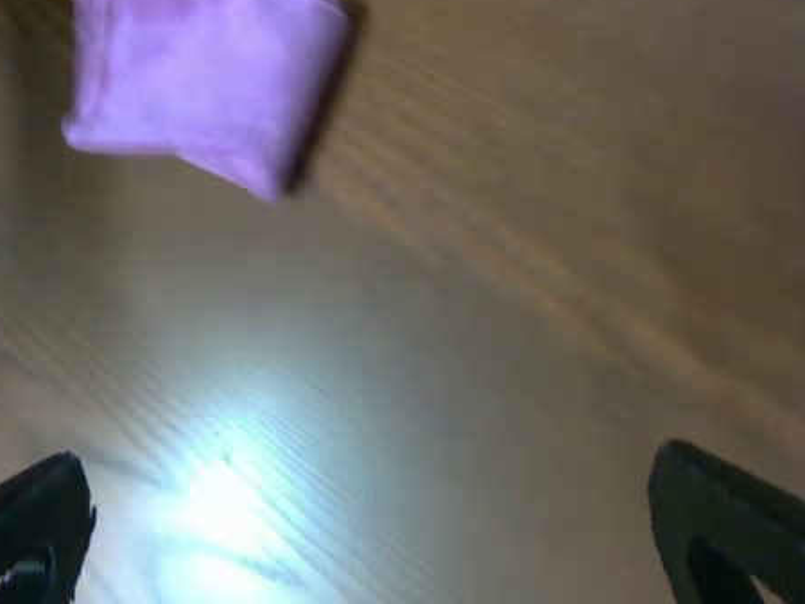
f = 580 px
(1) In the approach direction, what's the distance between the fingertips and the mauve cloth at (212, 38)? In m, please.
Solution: The remaining forward travel before the fingers are even with the mauve cloth at (212, 38) is 0.264 m.
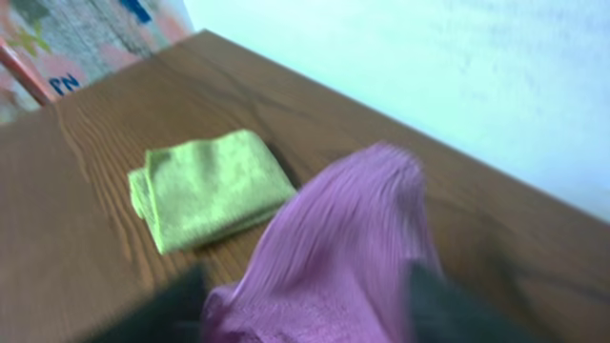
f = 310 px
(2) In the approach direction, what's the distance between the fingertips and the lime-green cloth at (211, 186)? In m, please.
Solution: The remaining forward travel before the fingers are even with the lime-green cloth at (211, 186) is 0.221 m.
